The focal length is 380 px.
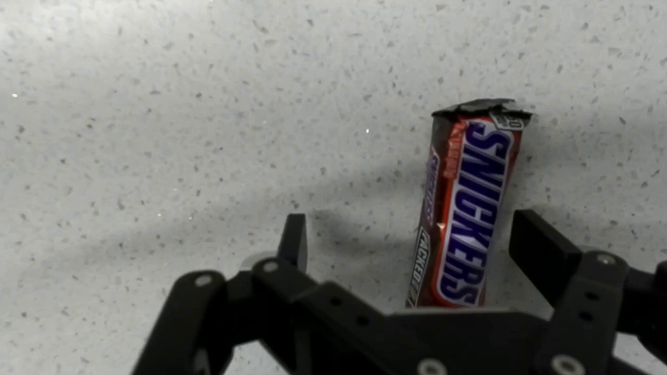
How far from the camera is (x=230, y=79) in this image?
0.159m

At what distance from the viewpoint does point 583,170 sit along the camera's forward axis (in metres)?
0.164

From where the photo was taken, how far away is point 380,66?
0.510 feet

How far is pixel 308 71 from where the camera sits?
6.18 inches

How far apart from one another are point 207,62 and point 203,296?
0.331 feet

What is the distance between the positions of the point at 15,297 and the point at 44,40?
0.127 metres

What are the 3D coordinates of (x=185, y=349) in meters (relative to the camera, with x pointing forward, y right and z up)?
(0.080, -0.032, -0.035)

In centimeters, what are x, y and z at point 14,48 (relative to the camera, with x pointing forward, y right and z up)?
(15.9, -13.5, 5.6)

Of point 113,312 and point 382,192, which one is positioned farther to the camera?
point 113,312

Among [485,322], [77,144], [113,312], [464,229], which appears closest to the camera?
[485,322]

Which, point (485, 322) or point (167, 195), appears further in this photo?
point (167, 195)

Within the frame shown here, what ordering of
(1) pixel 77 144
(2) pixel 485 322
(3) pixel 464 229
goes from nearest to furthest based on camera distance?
(2) pixel 485 322
(3) pixel 464 229
(1) pixel 77 144

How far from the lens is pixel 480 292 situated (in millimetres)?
158

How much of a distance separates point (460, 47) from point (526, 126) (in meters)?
0.041

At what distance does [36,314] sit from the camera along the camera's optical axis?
0.193 metres

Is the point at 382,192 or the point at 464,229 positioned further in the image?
the point at 382,192

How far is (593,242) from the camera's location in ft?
0.567

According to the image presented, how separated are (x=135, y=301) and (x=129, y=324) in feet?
0.046

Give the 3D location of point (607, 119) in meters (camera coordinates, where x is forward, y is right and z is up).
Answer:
(0.158, 0.112, 0.026)

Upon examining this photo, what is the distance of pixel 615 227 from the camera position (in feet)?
0.560

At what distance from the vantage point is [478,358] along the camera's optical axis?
0.260ft

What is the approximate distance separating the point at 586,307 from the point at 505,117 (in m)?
0.077

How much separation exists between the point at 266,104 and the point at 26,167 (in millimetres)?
114
